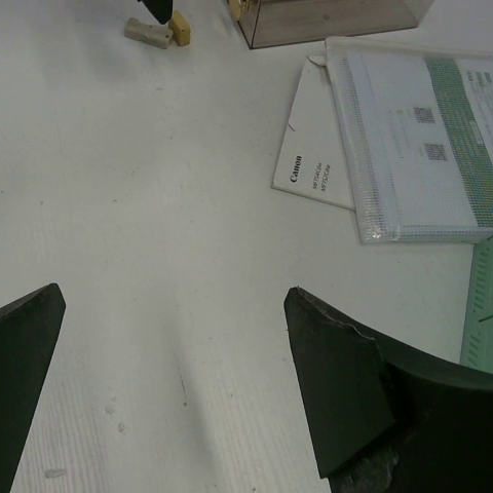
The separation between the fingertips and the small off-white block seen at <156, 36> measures 16 inches.
